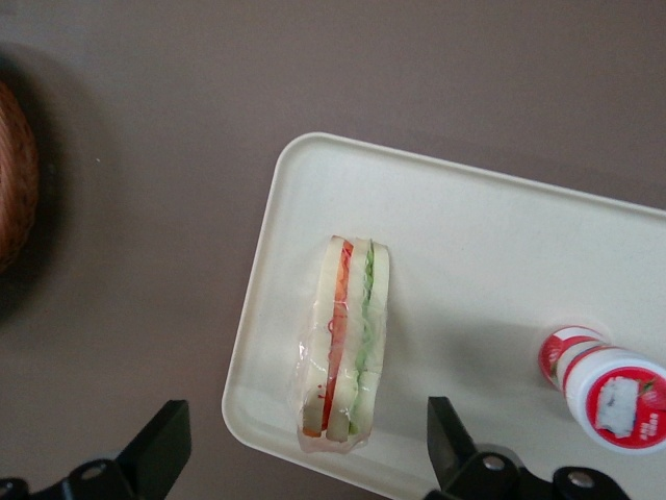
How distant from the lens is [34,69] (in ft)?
1.204

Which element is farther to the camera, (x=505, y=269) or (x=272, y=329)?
(x=272, y=329)

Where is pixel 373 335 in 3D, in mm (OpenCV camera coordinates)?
(23, 50, 255)

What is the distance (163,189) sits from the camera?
1.153 ft

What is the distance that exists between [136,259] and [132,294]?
32 mm

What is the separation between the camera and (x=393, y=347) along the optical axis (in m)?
0.318

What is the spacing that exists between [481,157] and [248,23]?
21.6cm

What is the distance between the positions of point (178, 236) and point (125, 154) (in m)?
0.088

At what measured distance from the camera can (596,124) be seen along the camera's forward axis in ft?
0.934

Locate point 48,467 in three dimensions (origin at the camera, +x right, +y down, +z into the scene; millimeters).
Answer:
(-283, 207, 395)

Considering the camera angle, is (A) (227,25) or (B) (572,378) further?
(A) (227,25)

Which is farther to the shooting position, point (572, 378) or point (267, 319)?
point (267, 319)

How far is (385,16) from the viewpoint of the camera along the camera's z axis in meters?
0.307

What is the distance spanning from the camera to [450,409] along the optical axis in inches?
5.39

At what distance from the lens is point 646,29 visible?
276 millimetres

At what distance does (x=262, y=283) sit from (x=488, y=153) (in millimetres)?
204

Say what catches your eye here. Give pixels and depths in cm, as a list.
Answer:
- sandwich [343, 343]: 24.5 cm

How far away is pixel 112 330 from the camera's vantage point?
1.215 ft
